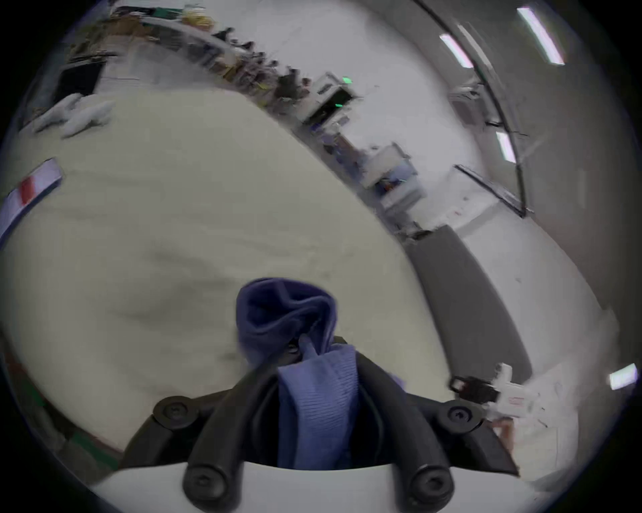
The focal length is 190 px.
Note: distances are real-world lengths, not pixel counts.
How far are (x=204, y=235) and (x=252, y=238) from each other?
100 mm

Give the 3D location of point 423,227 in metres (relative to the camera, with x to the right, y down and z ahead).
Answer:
(4.960, -1.436, 8.251)

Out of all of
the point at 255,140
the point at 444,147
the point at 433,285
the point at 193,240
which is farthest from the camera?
the point at 444,147

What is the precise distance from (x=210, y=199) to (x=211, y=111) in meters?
0.547

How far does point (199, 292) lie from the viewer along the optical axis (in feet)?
0.721

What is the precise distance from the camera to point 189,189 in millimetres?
289

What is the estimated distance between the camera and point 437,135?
18.075 feet

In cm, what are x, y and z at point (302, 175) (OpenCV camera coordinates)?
(-8.3, -35.9, 78.0)

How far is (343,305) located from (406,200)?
7097 millimetres

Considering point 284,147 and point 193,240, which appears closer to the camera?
point 193,240

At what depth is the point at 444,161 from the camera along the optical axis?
6.142 m

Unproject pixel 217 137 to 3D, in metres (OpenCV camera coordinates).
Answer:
(-0.315, -0.365, 0.448)

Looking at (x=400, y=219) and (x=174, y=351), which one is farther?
(x=400, y=219)

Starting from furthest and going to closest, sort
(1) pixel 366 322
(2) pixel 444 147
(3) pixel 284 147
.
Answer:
(2) pixel 444 147 > (3) pixel 284 147 > (1) pixel 366 322

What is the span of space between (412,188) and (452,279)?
6.209 meters

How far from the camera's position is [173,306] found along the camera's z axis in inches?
7.21

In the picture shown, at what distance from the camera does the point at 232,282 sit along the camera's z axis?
27.0 centimetres

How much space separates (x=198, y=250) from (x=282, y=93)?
4823 mm

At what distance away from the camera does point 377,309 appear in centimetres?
58.8

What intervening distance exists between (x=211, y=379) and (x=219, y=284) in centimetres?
13.5

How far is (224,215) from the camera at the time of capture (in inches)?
12.85

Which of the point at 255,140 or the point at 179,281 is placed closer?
the point at 179,281

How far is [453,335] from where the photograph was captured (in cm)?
96.3
